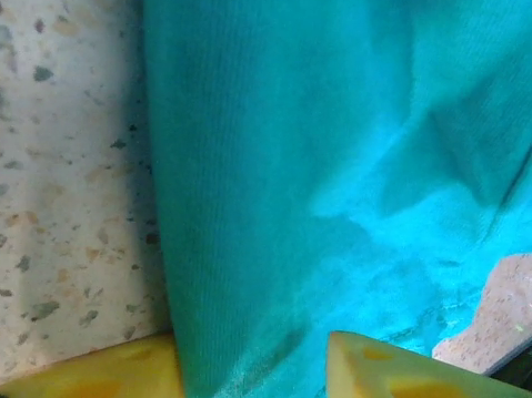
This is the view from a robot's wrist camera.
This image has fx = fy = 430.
shift to point the fingers at the teal cloth at column 377, row 101:
right 0.9 inches and up 2.0 inches
the teal cloth at column 377, row 101 range from camera:
3.4 inches
